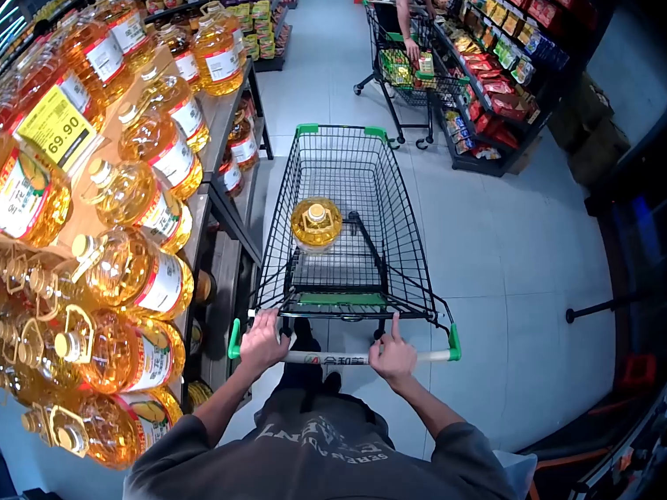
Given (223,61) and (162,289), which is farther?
(223,61)

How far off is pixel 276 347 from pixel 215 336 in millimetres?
587

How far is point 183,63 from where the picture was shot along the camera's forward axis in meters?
0.760

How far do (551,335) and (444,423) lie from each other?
1942 millimetres

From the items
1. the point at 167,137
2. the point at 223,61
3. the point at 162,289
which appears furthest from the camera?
the point at 223,61

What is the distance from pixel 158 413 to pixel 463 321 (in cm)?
164.5

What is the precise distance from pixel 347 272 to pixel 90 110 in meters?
1.102

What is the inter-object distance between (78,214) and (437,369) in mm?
1810

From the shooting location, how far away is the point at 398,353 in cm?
51.3

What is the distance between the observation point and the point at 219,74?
803 mm

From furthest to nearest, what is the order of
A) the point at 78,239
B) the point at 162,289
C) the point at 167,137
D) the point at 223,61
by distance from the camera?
the point at 223,61
the point at 167,137
the point at 162,289
the point at 78,239

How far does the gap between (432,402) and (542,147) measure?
2.210 metres

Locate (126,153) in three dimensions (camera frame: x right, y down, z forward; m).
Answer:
(-0.502, -0.245, 0.487)

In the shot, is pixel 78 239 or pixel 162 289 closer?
pixel 78 239

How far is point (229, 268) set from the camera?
1064mm

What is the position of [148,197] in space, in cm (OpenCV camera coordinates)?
(-39.5, -11.7, 47.4)

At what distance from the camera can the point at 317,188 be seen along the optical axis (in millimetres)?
1202

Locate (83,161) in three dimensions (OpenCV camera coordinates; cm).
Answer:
(-60.6, -22.7, 42.1)

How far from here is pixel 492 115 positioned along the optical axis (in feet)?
4.651

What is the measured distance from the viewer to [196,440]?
11.39 inches

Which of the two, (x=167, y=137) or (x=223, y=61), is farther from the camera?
(x=223, y=61)

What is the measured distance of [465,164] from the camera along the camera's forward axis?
1.854 m

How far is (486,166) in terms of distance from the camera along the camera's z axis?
6.169ft
